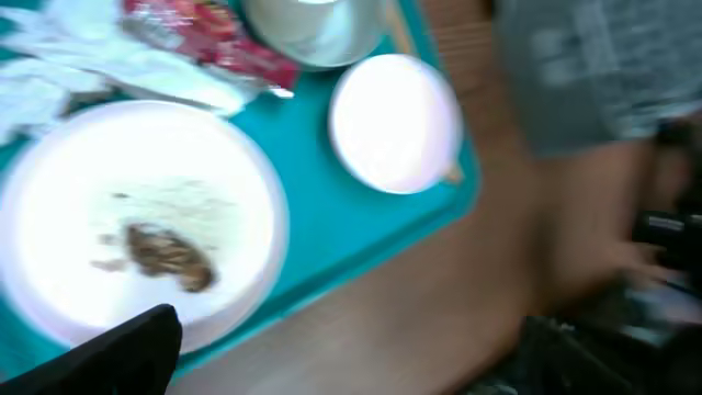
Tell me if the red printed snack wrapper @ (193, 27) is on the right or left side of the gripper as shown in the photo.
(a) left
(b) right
(a) left
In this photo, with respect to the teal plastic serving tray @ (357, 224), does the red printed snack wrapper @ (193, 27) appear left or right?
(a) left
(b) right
(a) left
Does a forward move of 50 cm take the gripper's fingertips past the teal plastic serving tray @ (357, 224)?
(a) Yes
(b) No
(a) Yes
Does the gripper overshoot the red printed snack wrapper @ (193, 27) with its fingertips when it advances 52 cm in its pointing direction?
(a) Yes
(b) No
(a) Yes
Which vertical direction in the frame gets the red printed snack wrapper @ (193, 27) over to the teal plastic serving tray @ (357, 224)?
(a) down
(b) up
(a) down
